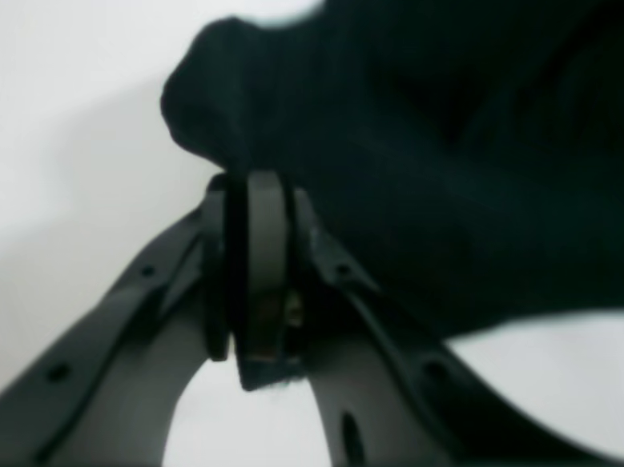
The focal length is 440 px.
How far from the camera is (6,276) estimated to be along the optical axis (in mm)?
202

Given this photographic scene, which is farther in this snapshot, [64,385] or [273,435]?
[273,435]

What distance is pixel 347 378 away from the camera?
82 millimetres

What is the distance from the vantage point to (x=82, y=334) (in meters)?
0.07

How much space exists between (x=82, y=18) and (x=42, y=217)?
96mm

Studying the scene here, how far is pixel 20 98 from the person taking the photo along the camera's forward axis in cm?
19.3

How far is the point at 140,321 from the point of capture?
0.07m

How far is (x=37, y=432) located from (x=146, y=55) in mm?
172

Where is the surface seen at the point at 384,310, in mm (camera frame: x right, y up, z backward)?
(12, -13, -77)

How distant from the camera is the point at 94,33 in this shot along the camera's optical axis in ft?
0.60

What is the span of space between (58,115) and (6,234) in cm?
6.7

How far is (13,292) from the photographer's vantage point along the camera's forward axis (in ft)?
0.66

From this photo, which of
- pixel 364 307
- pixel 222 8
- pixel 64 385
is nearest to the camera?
pixel 64 385

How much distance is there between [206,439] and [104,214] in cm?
11.2

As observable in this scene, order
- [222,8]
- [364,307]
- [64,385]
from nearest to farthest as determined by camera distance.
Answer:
1. [64,385]
2. [364,307]
3. [222,8]

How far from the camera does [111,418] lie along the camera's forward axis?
0.200ft

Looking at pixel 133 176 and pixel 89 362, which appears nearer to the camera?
pixel 89 362

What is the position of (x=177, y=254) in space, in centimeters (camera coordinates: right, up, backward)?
(-2.9, -0.4, -8.9)

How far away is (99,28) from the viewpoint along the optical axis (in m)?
0.18

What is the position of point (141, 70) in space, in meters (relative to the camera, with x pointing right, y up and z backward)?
(-0.075, 0.072, -0.182)

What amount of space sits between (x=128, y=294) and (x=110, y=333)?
0.01 metres

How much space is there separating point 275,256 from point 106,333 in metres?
0.04
